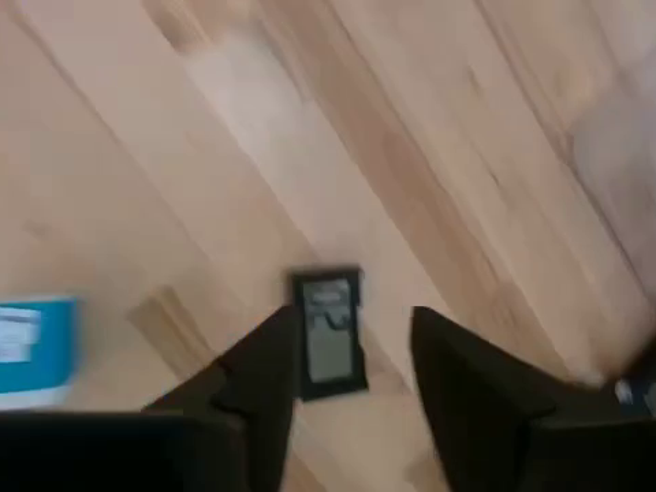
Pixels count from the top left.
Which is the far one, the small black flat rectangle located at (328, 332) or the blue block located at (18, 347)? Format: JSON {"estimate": "small black flat rectangle"}
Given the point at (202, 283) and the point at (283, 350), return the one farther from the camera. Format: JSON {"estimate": "point at (202, 283)"}
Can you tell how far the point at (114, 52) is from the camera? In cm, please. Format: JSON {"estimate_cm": 18.3}
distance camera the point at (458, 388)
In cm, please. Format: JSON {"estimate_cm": 7.8}
